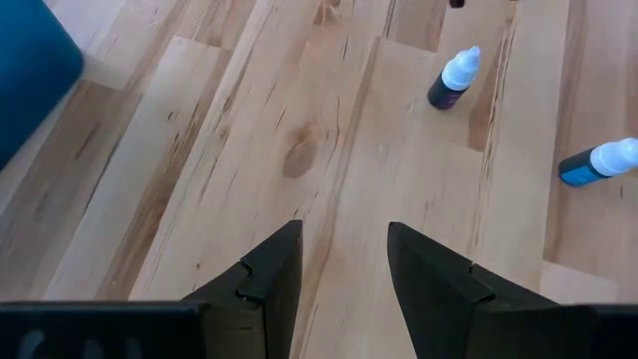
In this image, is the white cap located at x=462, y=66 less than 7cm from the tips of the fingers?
no
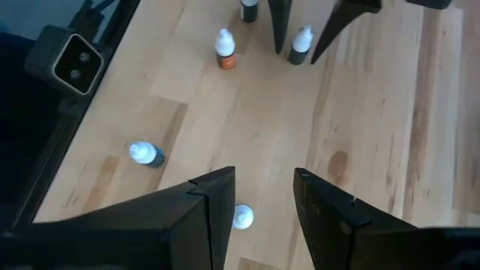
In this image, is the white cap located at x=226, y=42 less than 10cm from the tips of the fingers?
no
